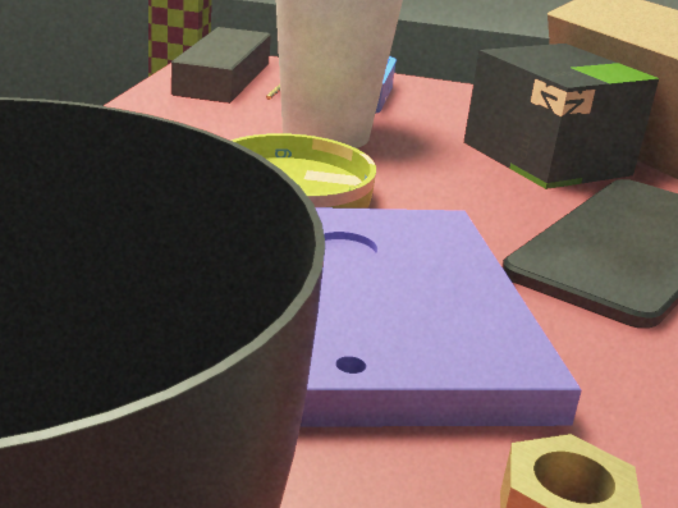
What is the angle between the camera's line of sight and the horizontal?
approx. 27°
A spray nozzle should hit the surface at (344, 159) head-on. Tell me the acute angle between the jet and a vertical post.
approx. 87°
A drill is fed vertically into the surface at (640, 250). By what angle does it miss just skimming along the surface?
approx. 90°
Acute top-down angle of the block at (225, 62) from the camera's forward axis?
approx. 8°
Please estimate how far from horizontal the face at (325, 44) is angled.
approx. 83°
